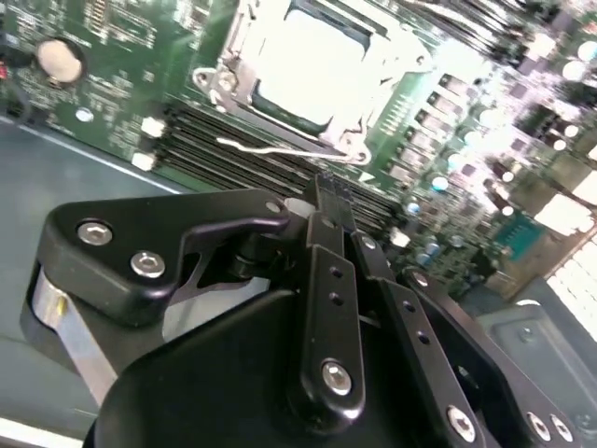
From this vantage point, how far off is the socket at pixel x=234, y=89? Looks like 0.185 m.
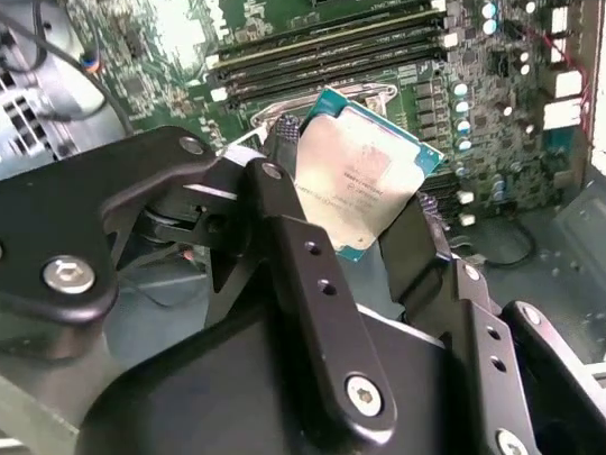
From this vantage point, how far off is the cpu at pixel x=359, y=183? Looks like 0.145 m.
